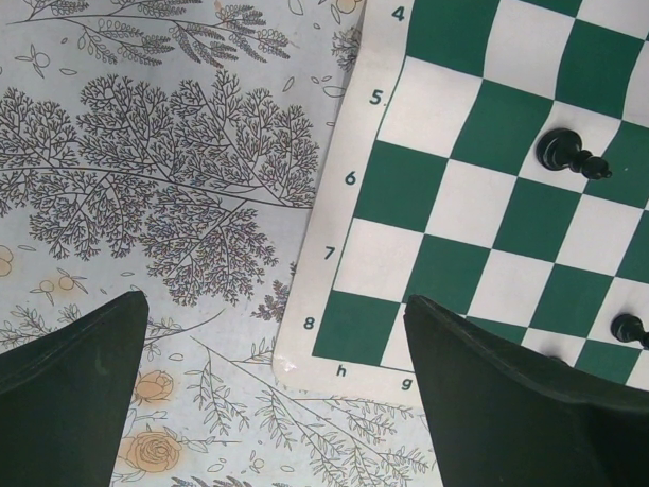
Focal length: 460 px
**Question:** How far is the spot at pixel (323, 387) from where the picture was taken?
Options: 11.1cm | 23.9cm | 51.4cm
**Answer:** 23.9cm

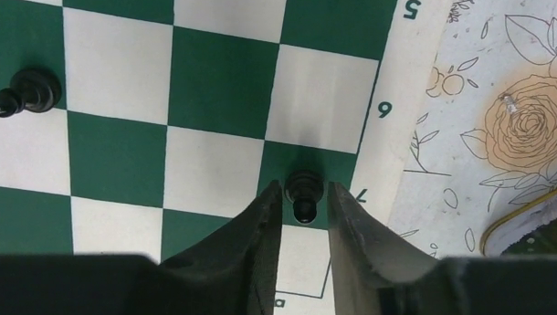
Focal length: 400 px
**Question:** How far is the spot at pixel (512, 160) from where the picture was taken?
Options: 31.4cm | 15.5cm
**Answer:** 15.5cm

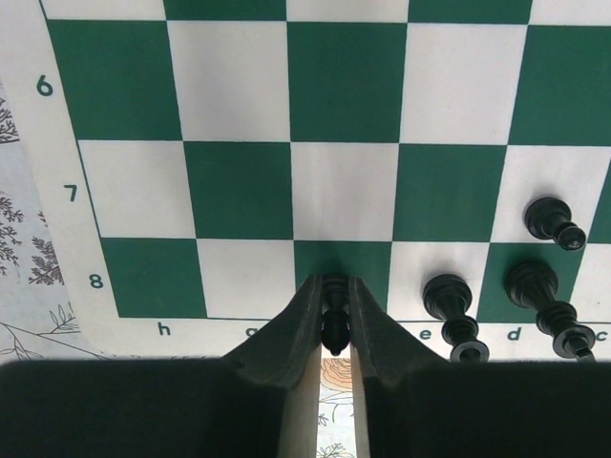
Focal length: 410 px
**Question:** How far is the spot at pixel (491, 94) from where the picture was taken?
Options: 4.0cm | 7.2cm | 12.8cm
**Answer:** 12.8cm

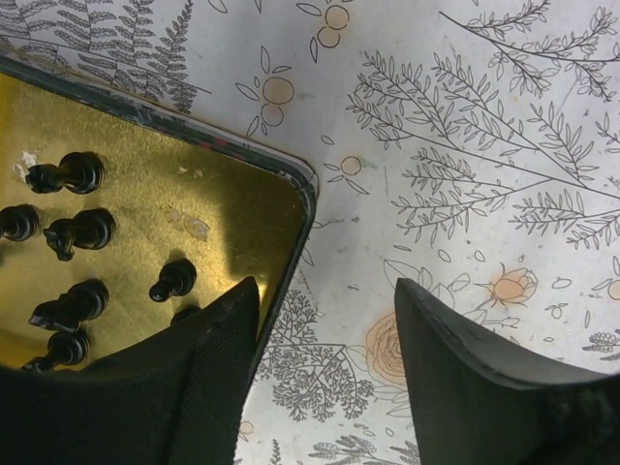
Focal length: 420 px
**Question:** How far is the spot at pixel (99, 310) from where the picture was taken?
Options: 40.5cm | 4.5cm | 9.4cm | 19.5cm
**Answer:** 19.5cm

